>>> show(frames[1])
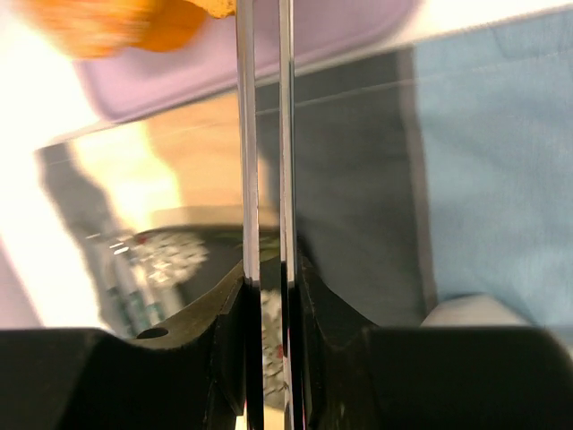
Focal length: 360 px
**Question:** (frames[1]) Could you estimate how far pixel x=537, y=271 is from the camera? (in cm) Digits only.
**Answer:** 20.3

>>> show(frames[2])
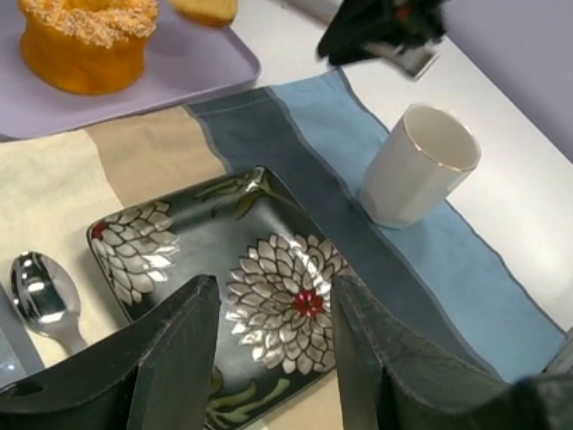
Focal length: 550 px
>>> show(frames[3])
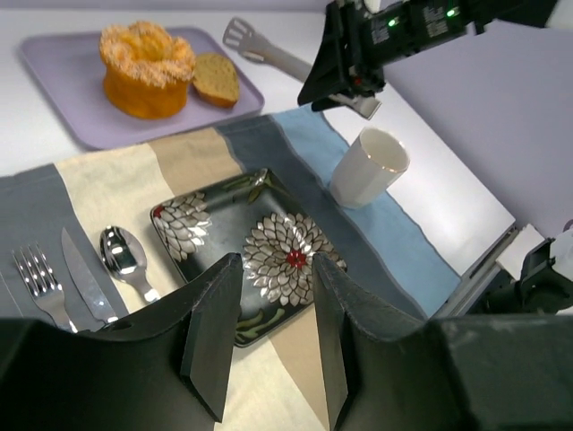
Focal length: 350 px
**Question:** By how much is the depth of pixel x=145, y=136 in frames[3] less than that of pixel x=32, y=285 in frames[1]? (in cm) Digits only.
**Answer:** 13.2

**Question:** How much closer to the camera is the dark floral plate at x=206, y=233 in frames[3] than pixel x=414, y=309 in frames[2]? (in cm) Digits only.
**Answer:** 8.5

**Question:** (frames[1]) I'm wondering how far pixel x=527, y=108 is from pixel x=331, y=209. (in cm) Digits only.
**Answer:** 12.8

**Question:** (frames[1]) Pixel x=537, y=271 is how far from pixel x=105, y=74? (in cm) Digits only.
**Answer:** 37.1

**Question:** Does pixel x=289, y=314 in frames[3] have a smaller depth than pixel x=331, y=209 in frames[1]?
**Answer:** no

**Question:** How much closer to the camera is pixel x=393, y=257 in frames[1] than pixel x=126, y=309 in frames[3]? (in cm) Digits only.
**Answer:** 10.4

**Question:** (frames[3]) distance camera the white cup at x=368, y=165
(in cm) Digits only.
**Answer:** 47.0

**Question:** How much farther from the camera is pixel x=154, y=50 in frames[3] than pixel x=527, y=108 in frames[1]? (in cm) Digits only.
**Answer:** 29.8

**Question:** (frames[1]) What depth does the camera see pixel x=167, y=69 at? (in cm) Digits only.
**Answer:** 28.2

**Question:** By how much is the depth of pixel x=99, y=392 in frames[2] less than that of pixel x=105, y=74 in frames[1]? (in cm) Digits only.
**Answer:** 25.1

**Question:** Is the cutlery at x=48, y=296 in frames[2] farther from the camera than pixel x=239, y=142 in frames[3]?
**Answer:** no

